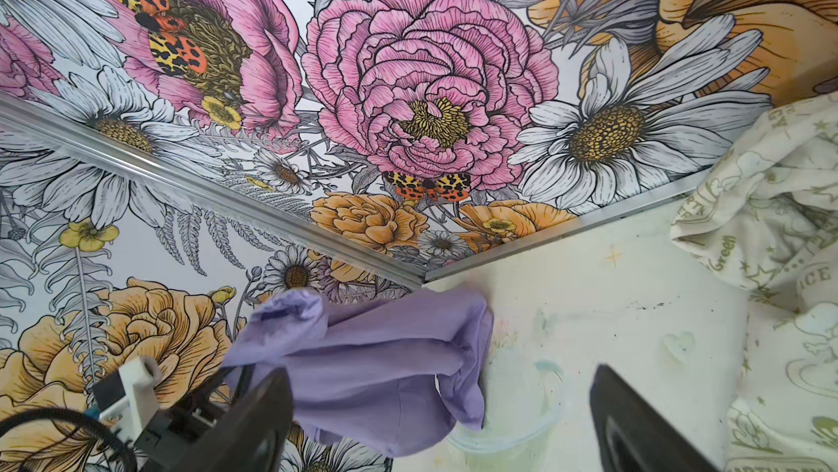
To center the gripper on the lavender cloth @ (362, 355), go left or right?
Left.
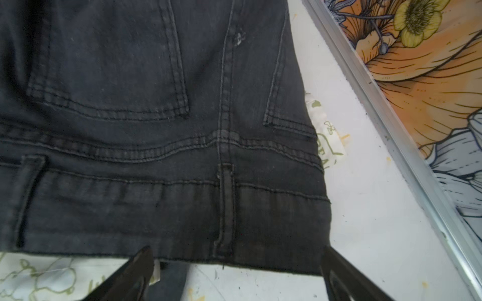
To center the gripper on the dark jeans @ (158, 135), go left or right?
Left.
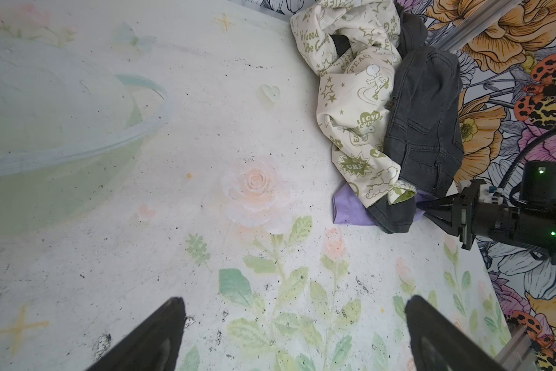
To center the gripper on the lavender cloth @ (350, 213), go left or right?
Right.
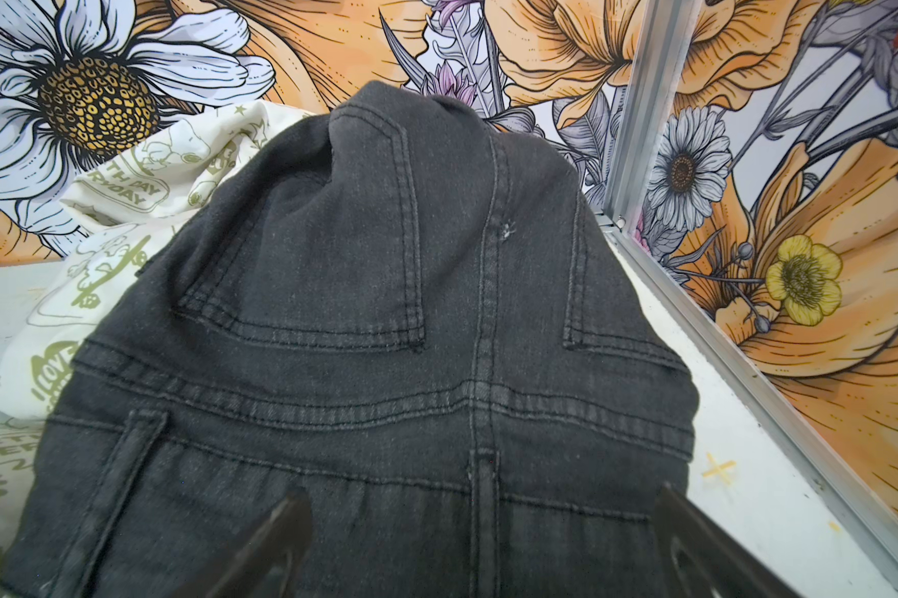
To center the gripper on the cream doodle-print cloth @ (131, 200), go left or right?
Left.
